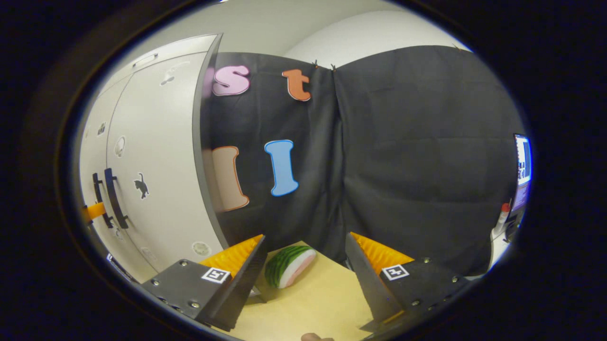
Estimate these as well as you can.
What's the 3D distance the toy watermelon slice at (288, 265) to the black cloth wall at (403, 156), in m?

0.725

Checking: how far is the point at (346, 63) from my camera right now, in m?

0.845

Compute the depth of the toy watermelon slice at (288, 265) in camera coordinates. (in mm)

421

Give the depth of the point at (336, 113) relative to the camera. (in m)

0.889

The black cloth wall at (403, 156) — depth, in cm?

63.1

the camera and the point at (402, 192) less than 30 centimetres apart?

no

